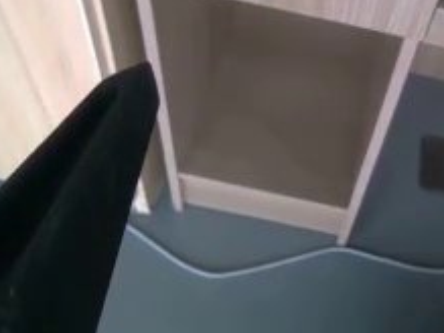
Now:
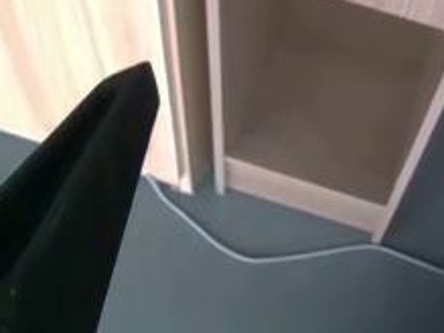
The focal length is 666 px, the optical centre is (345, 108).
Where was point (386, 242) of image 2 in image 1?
[351, 243]
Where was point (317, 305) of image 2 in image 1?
[286, 315]
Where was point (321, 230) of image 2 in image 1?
[284, 238]
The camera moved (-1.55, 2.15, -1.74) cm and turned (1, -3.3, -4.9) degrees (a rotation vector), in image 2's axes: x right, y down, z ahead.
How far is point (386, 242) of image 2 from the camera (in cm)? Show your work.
In image 1: (351, 243)
Lens distortion: small
With the camera's turn undone = (351, 243) rotated by (-1, 3.3, 4.9) degrees = (377, 257)
Disparity in y = 257 − 242 = 15 px
Pixels from centre = 257 − 108 = 149 px
Depth = (focal length × move down − pixels from centre × move ahead) ÷ disparity = (666 × 2.15 − 149 × (-1.74)) ÷ 15 = (1431.9 − (-259.26)) ÷ 15 = 1691.16 ÷ 15 = 112.7 cm
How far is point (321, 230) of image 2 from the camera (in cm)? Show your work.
In image 1: (284, 238)
Lens distortion: small
With the camera's turn undone = (284, 238) rotated by (-1, 3.3, 4.9) degrees = (311, 245)
Disparity in y = 245 − 230 = 15 px
Pixels from centre = 245 − 108 = 137 px
Depth = (focal length × move down − pixels from centre × move ahead) ÷ disparity = (666 × 2.15 − 137 × (-1.74)) ÷ 15 = (1431.9 − (-238.38)) ÷ 15 = 1670.28 ÷ 15 = 111.4 cm
